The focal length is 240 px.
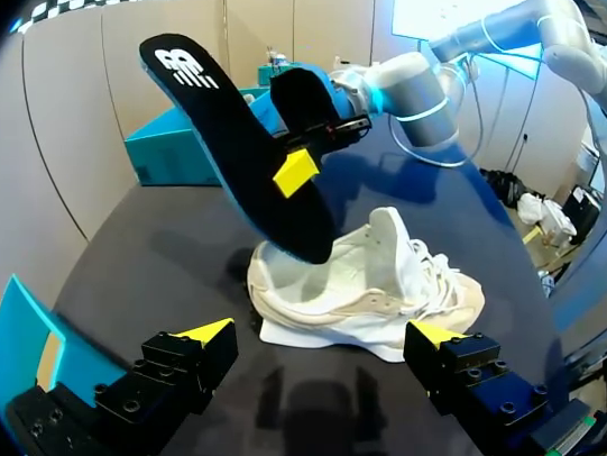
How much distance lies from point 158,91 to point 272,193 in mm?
2361

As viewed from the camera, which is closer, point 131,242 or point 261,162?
point 261,162

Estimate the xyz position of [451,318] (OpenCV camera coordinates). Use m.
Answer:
(0.168, 0.104, 0.219)

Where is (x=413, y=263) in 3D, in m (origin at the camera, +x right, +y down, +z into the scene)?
(0.086, 0.028, 0.170)

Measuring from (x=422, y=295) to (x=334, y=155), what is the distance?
458 mm

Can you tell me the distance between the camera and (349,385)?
21.8 centimetres

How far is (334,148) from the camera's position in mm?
249

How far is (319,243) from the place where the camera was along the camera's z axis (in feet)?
0.747

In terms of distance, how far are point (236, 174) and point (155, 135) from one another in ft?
1.369

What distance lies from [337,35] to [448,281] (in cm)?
228.6

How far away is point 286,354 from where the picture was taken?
250mm

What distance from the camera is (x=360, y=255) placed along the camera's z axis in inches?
9.87

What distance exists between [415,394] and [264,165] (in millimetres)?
287

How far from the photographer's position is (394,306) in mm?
189

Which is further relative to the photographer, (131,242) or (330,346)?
(131,242)

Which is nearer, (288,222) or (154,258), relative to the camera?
(288,222)

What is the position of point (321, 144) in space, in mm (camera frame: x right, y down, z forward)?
(17, -84, 227)

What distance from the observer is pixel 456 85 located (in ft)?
0.984

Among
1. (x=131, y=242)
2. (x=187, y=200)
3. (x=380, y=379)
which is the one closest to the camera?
(x=380, y=379)

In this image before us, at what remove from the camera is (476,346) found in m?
0.060

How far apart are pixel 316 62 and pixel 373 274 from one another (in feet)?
7.604

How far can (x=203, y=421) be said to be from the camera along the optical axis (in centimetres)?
18.4

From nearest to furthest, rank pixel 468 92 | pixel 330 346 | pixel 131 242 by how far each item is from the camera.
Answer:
1. pixel 330 346
2. pixel 131 242
3. pixel 468 92
